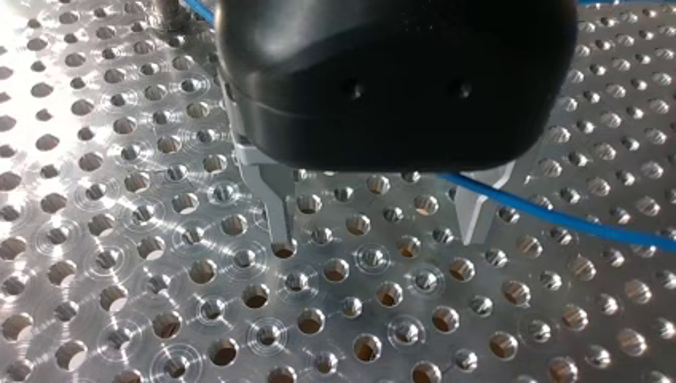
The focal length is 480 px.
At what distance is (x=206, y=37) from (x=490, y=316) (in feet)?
0.56

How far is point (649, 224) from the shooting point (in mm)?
189

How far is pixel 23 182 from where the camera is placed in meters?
0.18

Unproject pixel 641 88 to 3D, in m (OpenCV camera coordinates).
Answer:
(0.143, -0.056, 0.232)

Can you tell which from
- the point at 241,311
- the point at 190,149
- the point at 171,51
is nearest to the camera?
the point at 241,311

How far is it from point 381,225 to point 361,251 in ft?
0.04

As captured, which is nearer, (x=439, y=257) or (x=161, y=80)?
(x=439, y=257)

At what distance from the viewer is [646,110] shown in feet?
0.73

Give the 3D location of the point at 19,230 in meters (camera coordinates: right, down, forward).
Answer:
(-0.111, 0.008, 0.166)

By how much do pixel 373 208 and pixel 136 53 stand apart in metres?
0.13

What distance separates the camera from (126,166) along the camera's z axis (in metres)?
0.18

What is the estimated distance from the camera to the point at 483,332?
16.1 cm

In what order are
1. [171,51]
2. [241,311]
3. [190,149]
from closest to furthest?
[241,311]
[190,149]
[171,51]

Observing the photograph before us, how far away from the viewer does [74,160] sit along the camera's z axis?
18.2cm

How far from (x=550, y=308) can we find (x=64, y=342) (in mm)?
158

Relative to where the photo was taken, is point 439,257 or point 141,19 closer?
point 439,257

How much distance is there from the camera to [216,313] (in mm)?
162

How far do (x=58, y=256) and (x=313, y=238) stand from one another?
85mm

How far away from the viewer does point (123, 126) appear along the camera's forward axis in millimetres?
193

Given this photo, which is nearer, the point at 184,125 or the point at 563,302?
the point at 563,302

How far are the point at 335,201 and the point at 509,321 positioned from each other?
0.242ft

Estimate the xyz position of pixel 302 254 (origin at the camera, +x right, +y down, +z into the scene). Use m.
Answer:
(-0.015, 0.017, 0.170)

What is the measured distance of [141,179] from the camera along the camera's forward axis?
18.2cm
